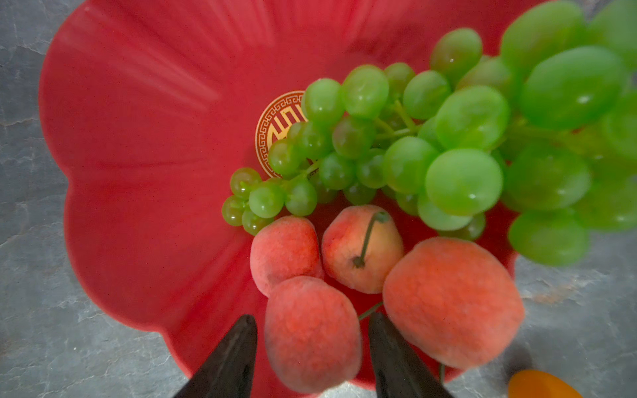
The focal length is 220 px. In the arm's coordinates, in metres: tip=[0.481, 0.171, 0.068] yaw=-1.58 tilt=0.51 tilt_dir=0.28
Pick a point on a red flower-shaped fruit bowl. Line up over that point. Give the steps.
Red flower-shaped fruit bowl: pixel (138, 138)
Spot straight below the gripper: (308, 325)
Gap right in the picture ≈ -0.110 m
Gap up in the picture ≈ 0.086 m
Picture right, in the arm's axes = (cos(yaw), sin(yaw)) = (cos(-1.58), sin(-1.58)) = (-0.009, -1.000)
Picture up, in the arm's axes = (-sin(yaw), cos(yaw)) = (1.000, -0.009)
Move = gap right × picture right + gap up × picture up = -0.110 × (-0.009, -1.000) + 0.086 × (1.000, -0.009) = (0.087, 0.109) m
Target = tip + move = (0.481, 0.171) + (0.087, 0.109) = (0.568, 0.280) m
Distance to move = √(0.087² + 0.109²) = 0.139 m
Lined up to begin with (within 0.02 m)? 0.139 ≥ 0.02, so no
